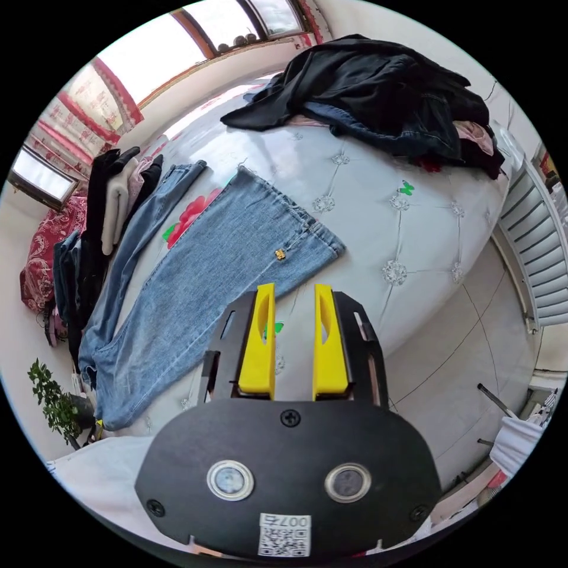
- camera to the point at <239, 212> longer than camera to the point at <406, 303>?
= Yes.
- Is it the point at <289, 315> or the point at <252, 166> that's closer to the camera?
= point at <289, 315>
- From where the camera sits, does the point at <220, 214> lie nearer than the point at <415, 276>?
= No.
